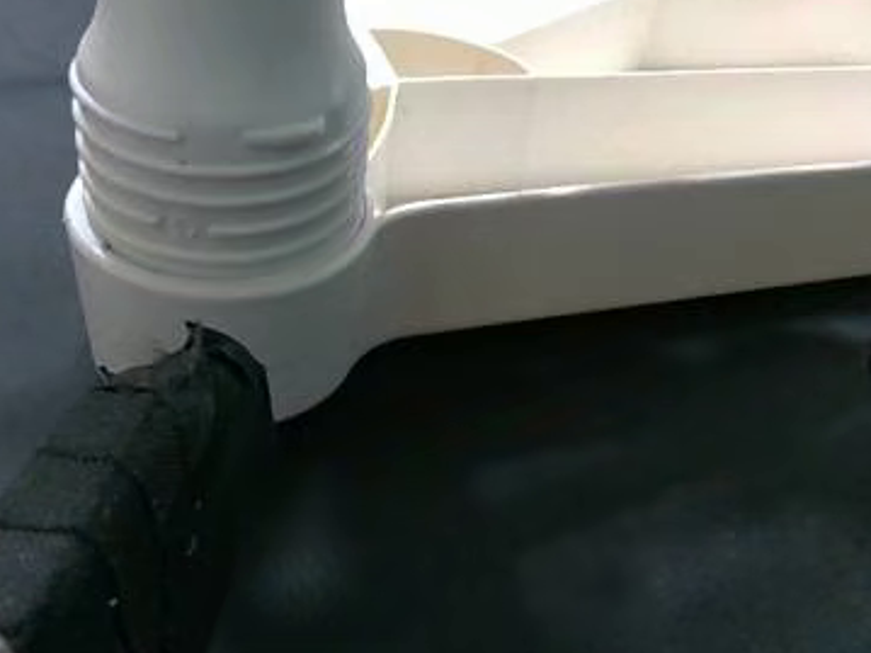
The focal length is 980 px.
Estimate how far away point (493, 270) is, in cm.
19.4
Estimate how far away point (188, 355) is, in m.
0.091
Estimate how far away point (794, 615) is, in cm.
17.4
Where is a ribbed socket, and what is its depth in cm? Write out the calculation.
Position in the image: (224, 154)
Edges: (81, 166), (361, 188)
Size in the image = √((361 - 81)² + (188 - 166)²) = 281 px
Physical size ≈ 4.2 cm
Distance = focal length × physical size / size in the image = 980 × 4.2 / 281 = 14.6 cm
